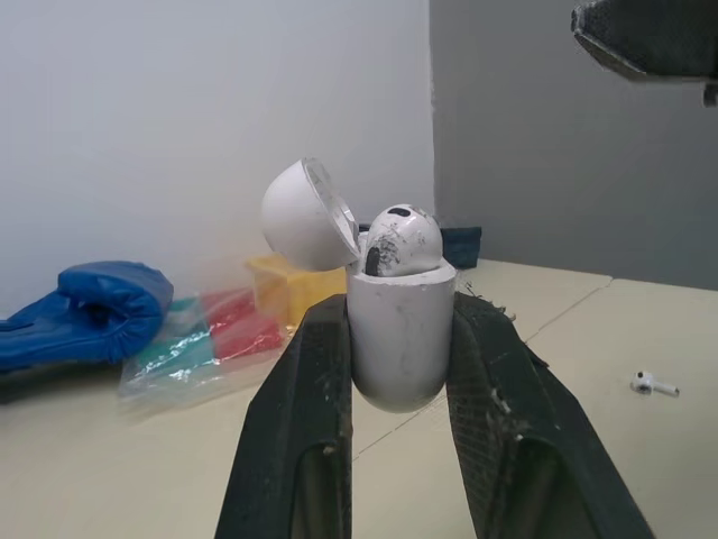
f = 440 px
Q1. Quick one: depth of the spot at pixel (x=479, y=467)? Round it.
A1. about 0.07 m

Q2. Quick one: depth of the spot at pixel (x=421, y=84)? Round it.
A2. about 0.89 m

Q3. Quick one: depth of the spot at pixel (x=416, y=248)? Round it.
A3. about 0.08 m

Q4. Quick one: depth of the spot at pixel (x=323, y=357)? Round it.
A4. about 0.07 m

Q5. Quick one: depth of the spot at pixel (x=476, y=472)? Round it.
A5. about 0.07 m

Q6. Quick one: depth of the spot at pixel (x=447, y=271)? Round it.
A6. about 0.08 m

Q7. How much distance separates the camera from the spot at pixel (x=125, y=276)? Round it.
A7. about 0.45 m

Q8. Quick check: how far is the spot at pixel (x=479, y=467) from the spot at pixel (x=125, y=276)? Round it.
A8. about 0.47 m

